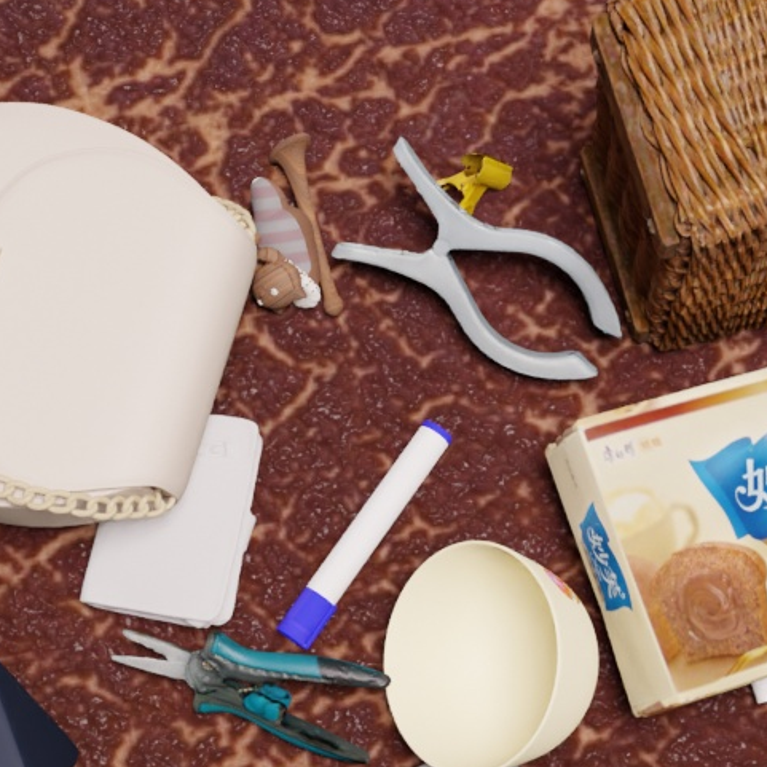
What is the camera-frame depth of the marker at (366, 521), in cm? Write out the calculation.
Edges: (440, 424), (290, 641)
True span across the view ≈ 14.4 cm
Span in the image = √((440 - 290)² + (641 - 424)²) = 264 px
Focal length ≈ 1460 px
Depth = focal length × true span / span in the image = 1460 × 14.4 / 264 = 79.6 cm
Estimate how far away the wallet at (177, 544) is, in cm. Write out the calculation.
Edges: (215, 415), (165, 622)
True span across the view ≈ 11.6 cm
Span in the image = √((215 - 165)² + (622 - 415)²) = 213 px
Depth = focal length × true span / span in the image = 1460 × 11.6 / 213 = 79.5 cm
